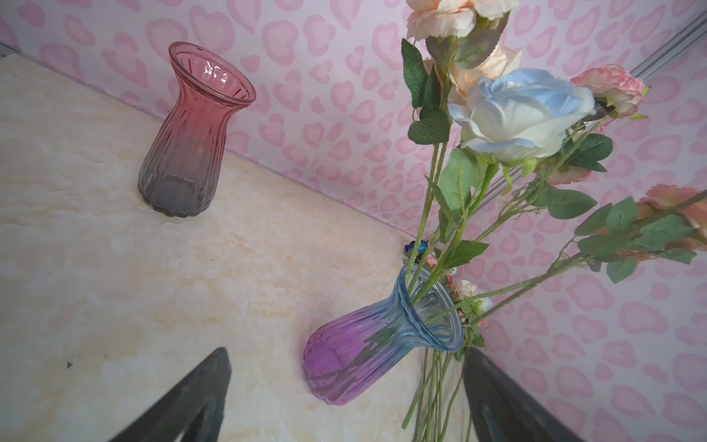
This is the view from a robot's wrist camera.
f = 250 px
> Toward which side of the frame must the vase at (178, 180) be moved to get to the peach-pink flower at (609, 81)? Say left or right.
right
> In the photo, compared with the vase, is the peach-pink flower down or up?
up
